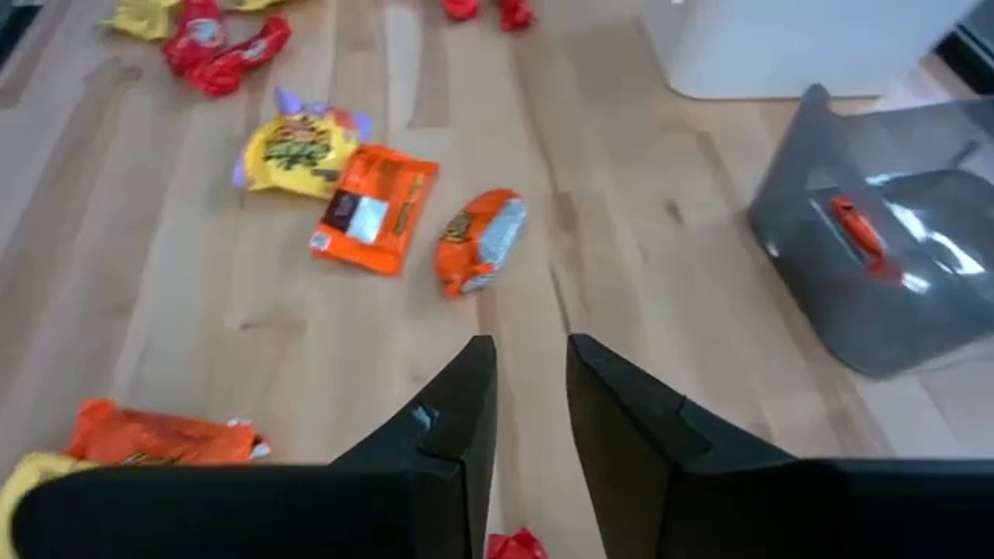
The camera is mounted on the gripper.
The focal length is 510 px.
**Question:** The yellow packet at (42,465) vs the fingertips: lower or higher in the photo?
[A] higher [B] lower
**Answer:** B

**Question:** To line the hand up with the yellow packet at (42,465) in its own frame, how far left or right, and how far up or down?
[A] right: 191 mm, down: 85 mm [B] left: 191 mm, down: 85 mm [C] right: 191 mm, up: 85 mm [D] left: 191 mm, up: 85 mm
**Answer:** B

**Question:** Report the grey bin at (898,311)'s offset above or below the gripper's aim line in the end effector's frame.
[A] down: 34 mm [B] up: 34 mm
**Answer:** A

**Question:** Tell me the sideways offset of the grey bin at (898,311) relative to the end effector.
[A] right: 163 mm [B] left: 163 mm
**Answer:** A

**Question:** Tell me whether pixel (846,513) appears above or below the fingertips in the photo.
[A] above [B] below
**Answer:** B

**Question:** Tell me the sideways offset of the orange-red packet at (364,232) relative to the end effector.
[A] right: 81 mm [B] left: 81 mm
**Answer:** B

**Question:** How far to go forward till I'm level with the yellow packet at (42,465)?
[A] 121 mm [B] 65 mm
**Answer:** B

